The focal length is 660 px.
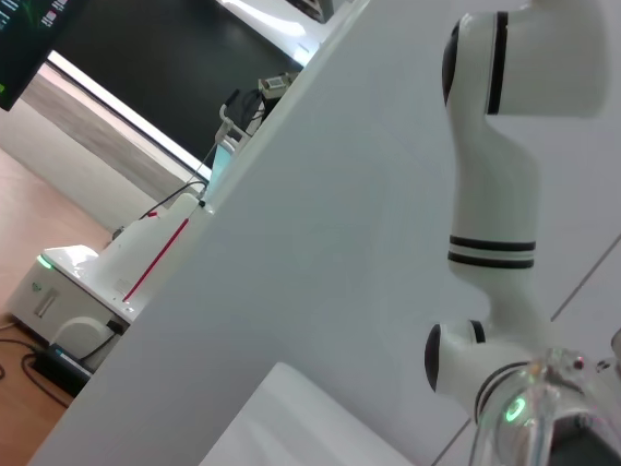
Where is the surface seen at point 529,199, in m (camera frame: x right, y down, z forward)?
(0.142, -0.022, 0.431)

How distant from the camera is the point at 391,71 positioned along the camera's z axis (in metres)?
0.74

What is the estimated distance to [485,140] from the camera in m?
0.43

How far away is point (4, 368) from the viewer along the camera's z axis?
1541 mm

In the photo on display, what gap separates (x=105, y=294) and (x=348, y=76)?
1.20 m

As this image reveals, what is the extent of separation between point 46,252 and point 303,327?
1.19m

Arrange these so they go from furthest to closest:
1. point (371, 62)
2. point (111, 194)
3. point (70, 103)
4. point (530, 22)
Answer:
point (70, 103) → point (111, 194) → point (371, 62) → point (530, 22)

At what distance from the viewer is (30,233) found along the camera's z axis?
7.504 ft

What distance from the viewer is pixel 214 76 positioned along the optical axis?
424.0cm

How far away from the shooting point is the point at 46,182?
285.9 centimetres

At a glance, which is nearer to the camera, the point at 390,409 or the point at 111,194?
the point at 390,409

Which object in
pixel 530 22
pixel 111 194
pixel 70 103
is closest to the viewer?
pixel 530 22

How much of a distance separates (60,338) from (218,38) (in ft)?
9.62

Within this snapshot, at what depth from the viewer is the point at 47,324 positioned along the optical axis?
1.72 m

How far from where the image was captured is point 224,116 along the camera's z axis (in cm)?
260.2

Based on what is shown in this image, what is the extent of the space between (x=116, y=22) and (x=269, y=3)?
986 mm

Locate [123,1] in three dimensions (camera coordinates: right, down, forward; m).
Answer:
(-1.181, -1.465, 4.223)

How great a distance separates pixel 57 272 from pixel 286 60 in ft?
9.20

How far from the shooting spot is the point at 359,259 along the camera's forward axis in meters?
0.75

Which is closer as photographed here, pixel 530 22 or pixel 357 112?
pixel 530 22

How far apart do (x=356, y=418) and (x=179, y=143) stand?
373.3cm

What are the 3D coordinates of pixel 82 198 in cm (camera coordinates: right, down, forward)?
(-100.5, -15.4, 292.3)
